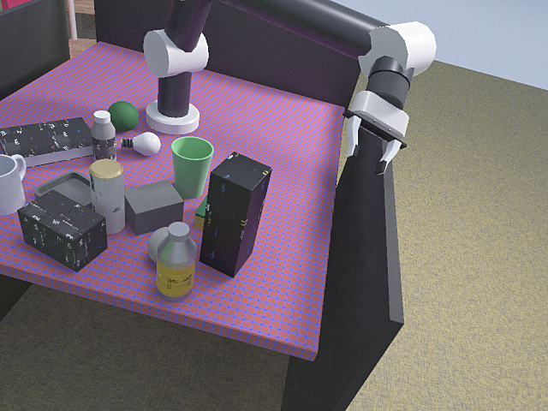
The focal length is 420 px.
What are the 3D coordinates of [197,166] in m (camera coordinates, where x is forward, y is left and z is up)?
(0.815, 0.148, 0.075)

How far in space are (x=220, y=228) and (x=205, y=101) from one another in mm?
636

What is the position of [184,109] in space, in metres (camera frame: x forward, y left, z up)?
(1.044, 0.221, 0.238)

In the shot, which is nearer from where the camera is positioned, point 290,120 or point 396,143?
point 396,143

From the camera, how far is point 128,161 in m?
0.93

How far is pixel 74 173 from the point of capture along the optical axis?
33.17 inches

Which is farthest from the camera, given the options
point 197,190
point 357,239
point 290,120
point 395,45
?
point 290,120

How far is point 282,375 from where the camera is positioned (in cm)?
153.2

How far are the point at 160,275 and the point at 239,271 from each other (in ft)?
0.51

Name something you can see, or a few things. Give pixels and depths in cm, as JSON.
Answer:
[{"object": "bulb", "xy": [143, 144], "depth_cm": 92.5}, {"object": "box", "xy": [233, 212], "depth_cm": 65.4}, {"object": "can", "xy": [108, 193], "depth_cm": 69.6}]

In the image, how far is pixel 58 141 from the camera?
2.928 ft

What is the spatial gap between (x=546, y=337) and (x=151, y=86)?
1.99 metres

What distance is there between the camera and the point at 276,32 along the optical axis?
126.4cm

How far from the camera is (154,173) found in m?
0.92

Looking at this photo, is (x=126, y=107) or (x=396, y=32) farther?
(x=126, y=107)

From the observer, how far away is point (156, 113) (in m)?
1.04

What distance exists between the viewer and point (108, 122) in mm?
854

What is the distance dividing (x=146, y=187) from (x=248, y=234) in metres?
0.23
